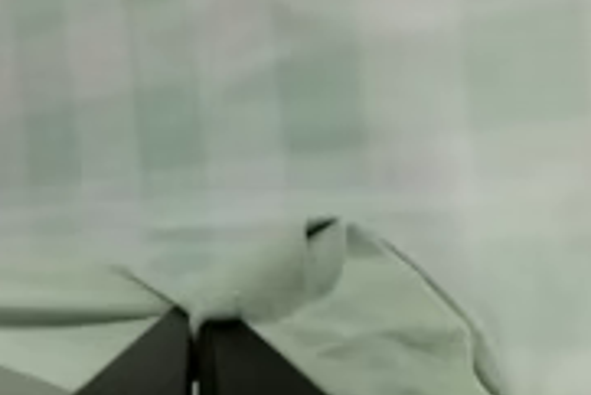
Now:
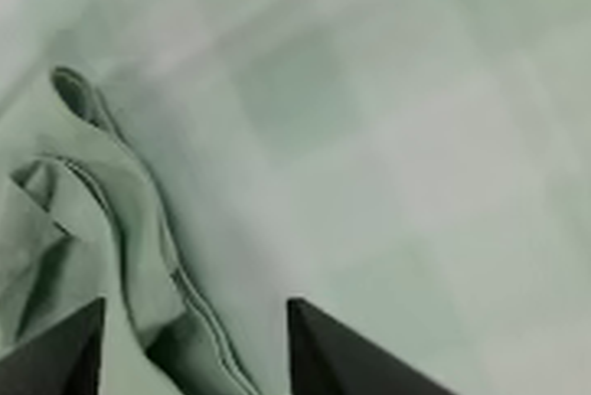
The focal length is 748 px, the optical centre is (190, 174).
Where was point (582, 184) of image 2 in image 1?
out of view
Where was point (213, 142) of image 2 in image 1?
out of view
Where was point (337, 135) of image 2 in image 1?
out of view
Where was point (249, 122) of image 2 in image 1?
out of view
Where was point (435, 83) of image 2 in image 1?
out of view
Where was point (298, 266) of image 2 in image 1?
out of view
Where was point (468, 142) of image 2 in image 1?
out of view
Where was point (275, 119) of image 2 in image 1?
out of view
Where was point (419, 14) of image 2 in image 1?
out of view
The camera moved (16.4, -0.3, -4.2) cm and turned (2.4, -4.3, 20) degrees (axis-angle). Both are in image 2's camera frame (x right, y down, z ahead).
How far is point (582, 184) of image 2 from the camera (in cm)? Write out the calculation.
In image 1: out of view, so can't triangulate
Depth by eye ~ 22.3 cm
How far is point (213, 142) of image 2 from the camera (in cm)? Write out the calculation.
In image 1: out of view, so can't triangulate
Depth by eye ~ 29.5 cm
